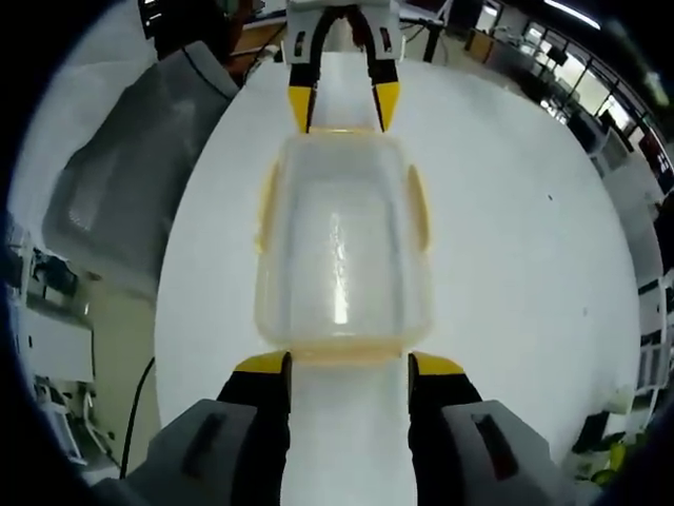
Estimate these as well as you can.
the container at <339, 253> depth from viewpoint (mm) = 206
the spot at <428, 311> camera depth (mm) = 193
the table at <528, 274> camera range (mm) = 210
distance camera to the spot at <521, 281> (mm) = 206
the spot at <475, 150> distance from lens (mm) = 281
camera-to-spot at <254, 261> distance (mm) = 206
